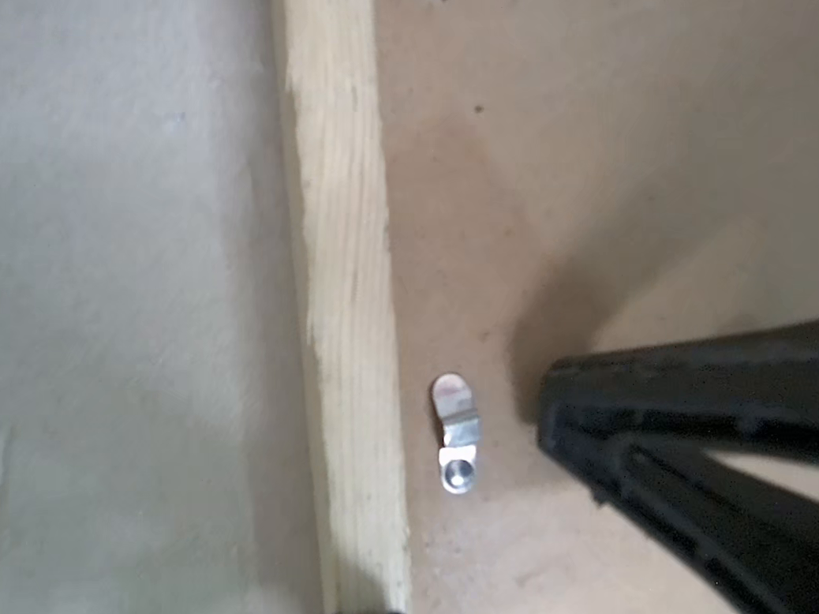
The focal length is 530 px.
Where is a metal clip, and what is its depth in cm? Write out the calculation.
Position in the image: (449, 389)
Endpoints: (452, 373), (464, 493)
Apparent span = √((464 - 452)² + (493 - 373)²) = 121 px
True span ≈ 2.5 cm
Depth = focal length · true span / apparent span = 530 · 2.5 / 121 = 11.0 cm
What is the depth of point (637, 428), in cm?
9.0
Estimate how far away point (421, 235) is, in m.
0.104
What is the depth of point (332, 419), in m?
0.095
